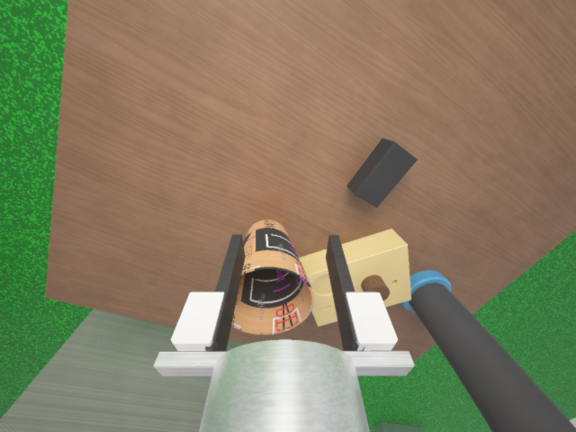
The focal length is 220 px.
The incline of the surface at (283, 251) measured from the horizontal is 82 deg.
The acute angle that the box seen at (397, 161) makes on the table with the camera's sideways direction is 58 deg.
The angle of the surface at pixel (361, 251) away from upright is 0 deg.
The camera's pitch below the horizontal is 62 deg.
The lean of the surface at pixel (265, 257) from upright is 7 deg.
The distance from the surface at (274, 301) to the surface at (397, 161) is 22.8 centimeters.
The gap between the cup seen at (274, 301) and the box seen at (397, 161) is 10.1 centimeters.
